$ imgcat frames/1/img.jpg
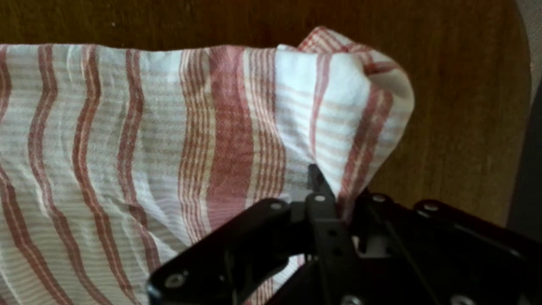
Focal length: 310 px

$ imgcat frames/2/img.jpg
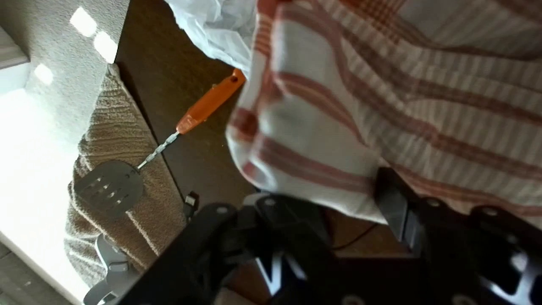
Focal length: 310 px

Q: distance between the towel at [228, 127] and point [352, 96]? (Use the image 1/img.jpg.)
7.8cm.

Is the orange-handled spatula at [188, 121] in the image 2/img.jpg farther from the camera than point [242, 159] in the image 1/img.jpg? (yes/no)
Yes.

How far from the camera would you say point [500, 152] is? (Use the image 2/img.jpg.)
15.8cm.

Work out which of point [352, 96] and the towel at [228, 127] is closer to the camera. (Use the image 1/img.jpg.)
Point [352, 96].

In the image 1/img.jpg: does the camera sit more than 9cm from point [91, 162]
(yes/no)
Yes.

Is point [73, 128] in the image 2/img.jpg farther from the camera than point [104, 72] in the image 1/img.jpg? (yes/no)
Yes.

